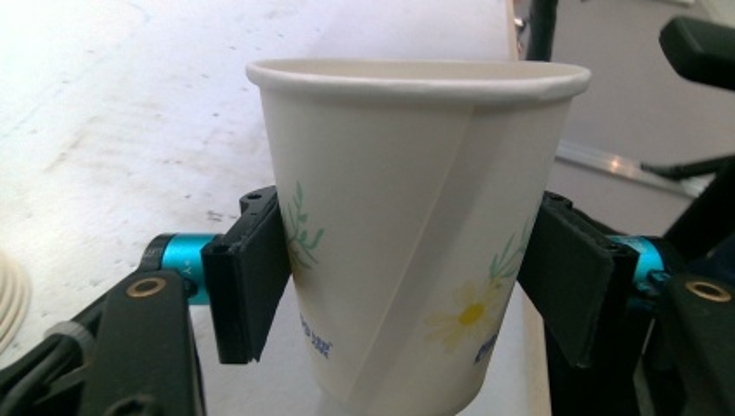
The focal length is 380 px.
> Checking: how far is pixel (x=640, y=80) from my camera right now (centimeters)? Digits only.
147.4
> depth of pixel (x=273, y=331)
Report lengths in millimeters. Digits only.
165
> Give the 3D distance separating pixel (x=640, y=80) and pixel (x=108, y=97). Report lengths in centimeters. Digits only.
180.3
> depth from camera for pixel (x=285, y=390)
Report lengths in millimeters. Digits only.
151
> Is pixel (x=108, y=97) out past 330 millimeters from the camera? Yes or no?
No.
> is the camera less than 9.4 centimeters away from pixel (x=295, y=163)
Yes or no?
Yes.
